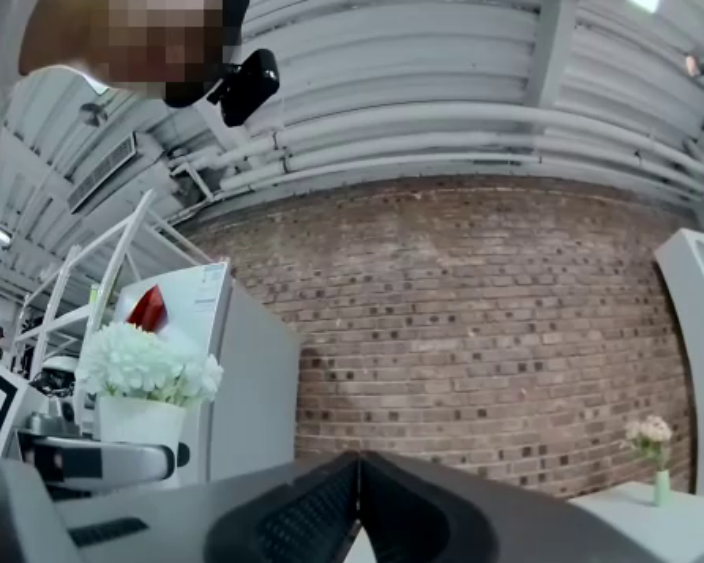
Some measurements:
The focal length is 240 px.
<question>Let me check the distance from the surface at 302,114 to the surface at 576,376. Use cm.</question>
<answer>around 210 cm</answer>
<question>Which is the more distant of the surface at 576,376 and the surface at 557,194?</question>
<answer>the surface at 557,194</answer>
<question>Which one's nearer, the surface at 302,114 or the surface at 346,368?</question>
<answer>the surface at 346,368</answer>
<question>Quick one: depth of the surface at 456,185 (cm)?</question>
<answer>around 139 cm</answer>
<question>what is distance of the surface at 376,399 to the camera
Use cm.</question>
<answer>around 90 cm</answer>
